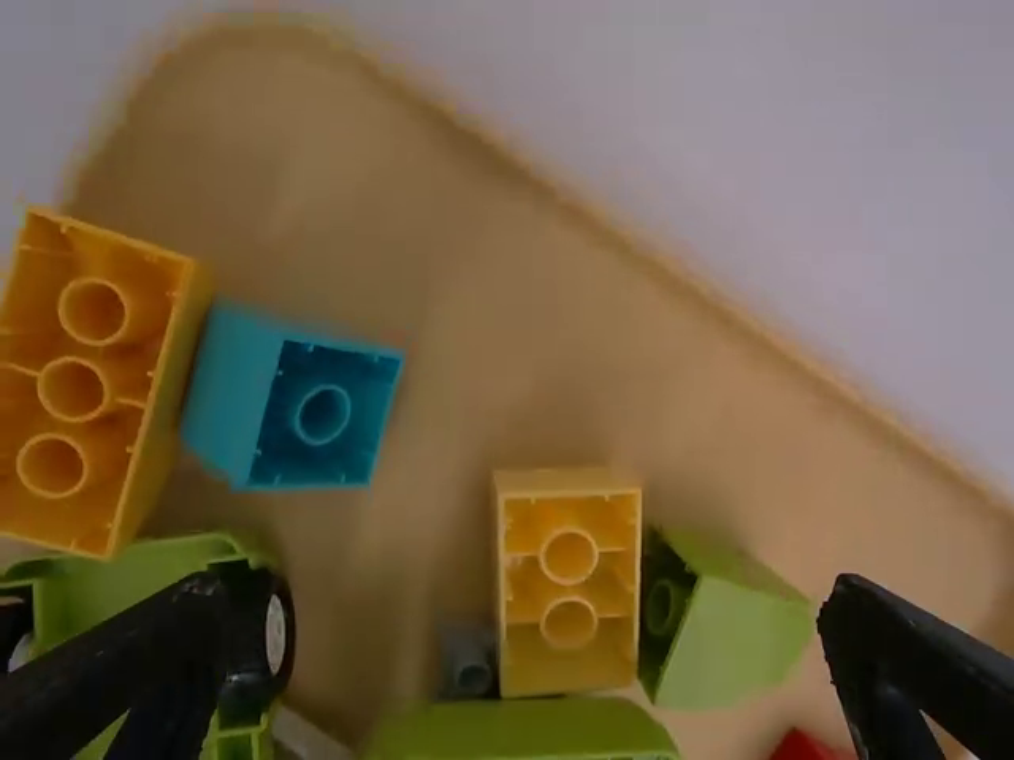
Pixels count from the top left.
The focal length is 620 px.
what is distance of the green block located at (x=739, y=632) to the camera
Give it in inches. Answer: It's 5.4in away.
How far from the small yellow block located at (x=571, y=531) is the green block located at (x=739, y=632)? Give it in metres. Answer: It comes to 0.044m.
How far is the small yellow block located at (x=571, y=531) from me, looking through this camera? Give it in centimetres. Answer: About 13.8cm.
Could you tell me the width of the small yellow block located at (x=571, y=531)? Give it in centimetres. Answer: Looks like 3.2cm.
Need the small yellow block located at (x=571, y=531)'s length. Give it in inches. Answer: Around 1.9in long.
